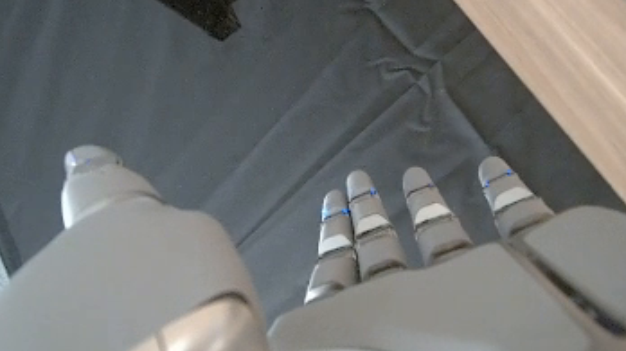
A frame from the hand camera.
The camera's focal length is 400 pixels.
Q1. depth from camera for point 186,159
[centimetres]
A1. The camera is 64.1 centimetres from point 186,159.

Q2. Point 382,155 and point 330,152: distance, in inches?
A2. Looks like 2.9 inches.

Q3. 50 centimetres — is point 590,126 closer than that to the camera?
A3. Yes.

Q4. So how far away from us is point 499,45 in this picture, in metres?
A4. 0.449 metres.

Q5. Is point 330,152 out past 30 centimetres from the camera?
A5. Yes.

